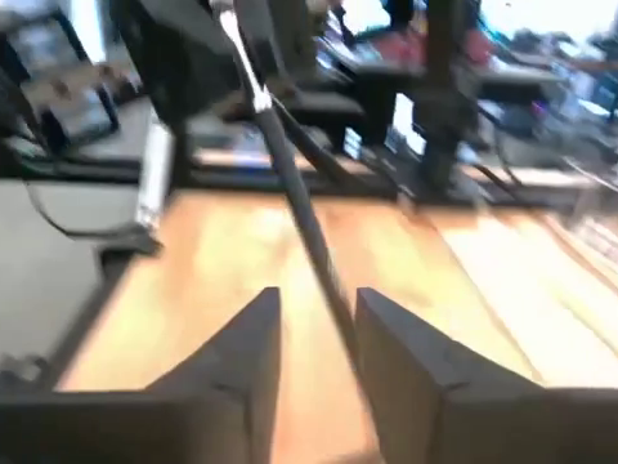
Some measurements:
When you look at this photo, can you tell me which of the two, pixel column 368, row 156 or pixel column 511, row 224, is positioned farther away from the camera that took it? pixel column 368, row 156
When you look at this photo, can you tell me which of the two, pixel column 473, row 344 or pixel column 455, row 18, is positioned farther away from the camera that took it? pixel column 455, row 18
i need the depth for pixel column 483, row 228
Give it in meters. ~0.533 meters
